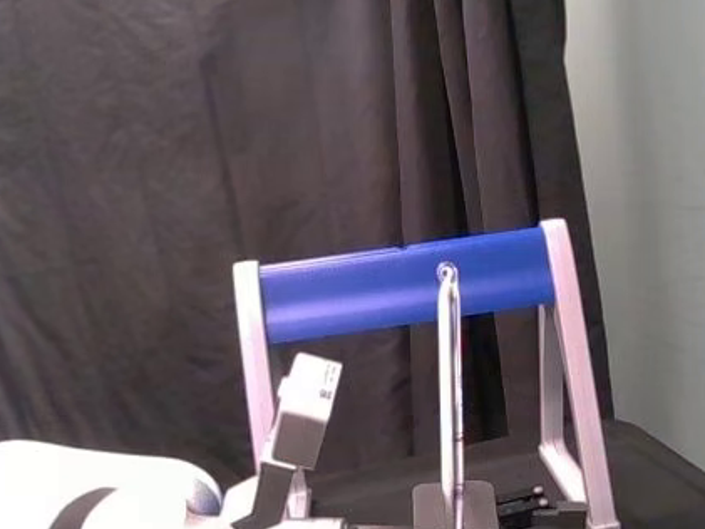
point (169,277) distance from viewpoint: 134.7cm
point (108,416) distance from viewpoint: 142.4cm
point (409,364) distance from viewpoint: 116.5cm
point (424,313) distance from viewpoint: 57.4cm
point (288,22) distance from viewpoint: 122.0cm
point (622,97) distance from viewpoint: 116.8cm
